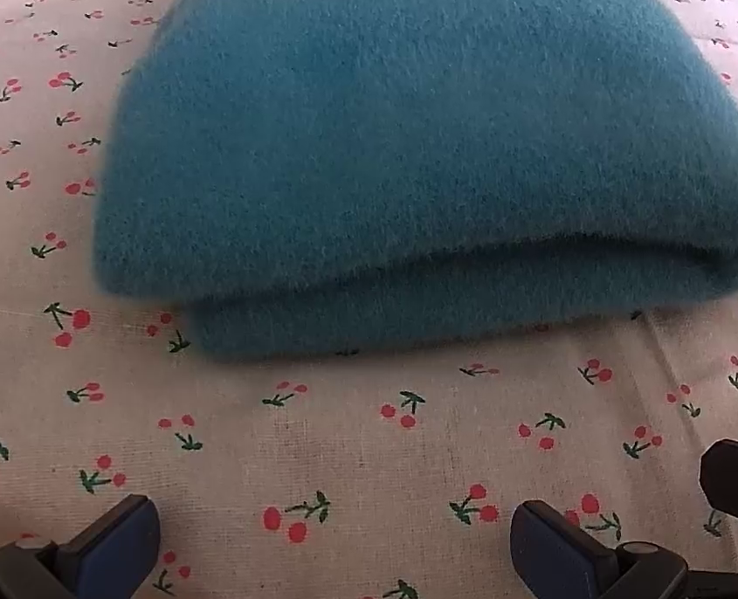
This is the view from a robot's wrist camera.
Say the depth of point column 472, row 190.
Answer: Approx. 16.5 centimetres.
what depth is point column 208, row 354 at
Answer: Approx. 18.6 centimetres.
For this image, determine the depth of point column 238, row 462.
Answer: Approx. 16.1 centimetres.
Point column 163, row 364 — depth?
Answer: Approx. 18.2 centimetres.
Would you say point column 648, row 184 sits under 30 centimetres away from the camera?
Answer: Yes.
